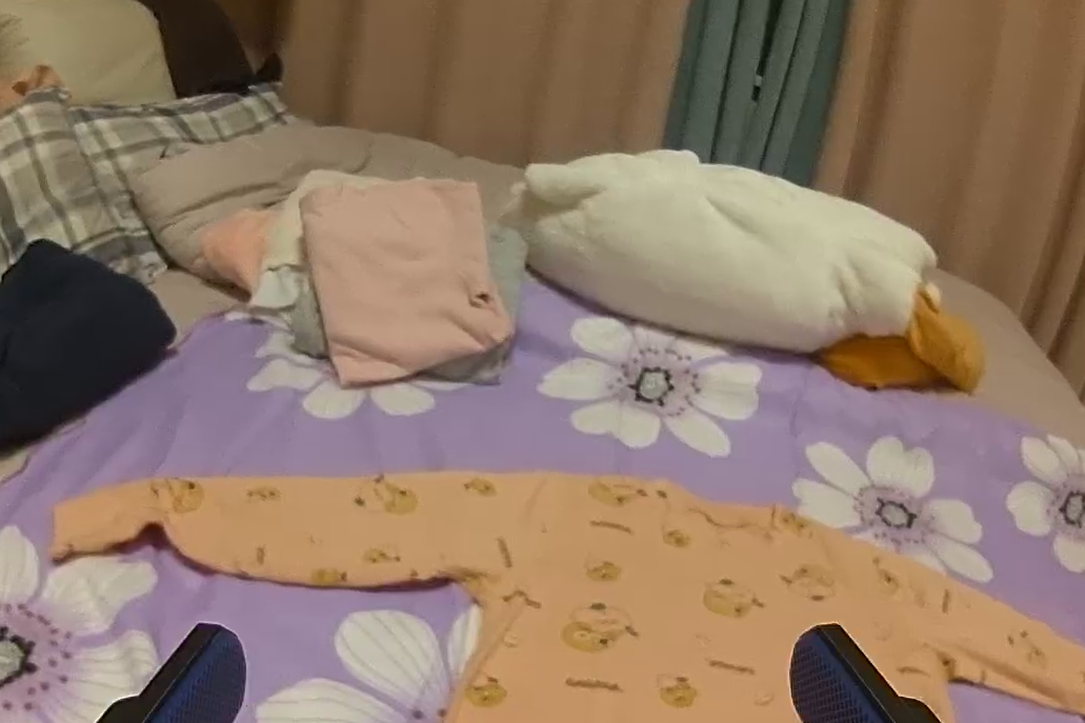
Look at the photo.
Where should a highlight box go to cover the pillow at <100, 45>, right or left?
1. left 2. right
1
In which direction, right or left, would the pillow at <100, 45> travel across the frame if it were brought toward the middle?
1. right 2. left
1
